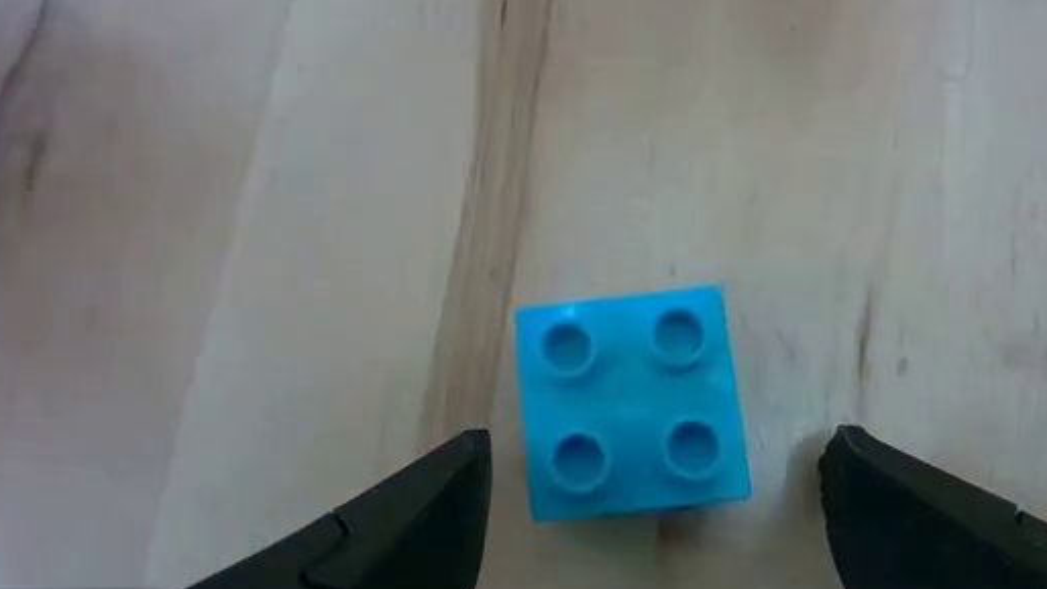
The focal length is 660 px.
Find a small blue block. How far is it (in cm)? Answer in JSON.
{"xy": [632, 431], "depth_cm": 9.4}
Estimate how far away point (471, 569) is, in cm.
9.4
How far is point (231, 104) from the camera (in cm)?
13.1
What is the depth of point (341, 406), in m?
0.117
